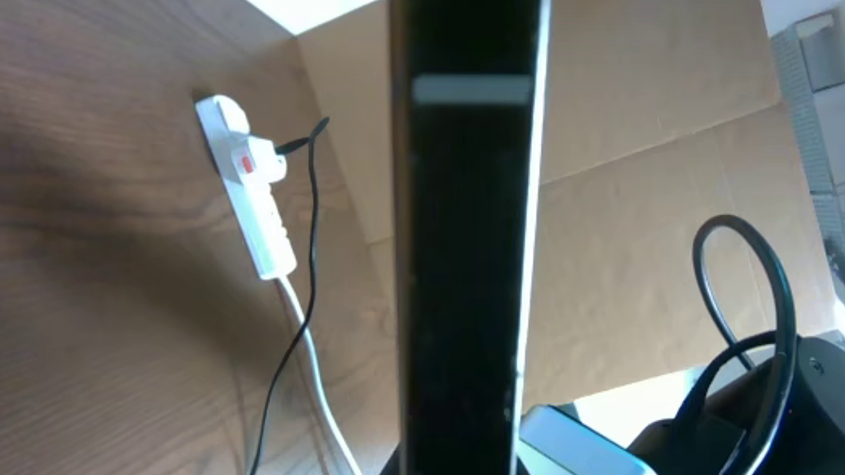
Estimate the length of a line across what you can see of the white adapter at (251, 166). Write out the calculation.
True size ≈ 20.2 cm
Opposite edges: (225, 97), (292, 269)
Size in the image = sqrt((292 - 225)^2 + (269 - 97)^2) = 185 px
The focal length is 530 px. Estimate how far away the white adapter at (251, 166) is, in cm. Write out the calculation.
Distance from the camera = focal length * true size / size in the image = 530 * 20.2 / 185 = 57.9 cm
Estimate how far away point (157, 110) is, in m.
0.50
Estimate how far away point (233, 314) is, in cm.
51.5
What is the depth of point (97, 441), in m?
0.33
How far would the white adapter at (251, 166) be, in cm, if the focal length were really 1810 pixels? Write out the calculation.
Distance from the camera = focal length * true size / size in the image = 1810 * 20.2 / 185 = 197.6 cm
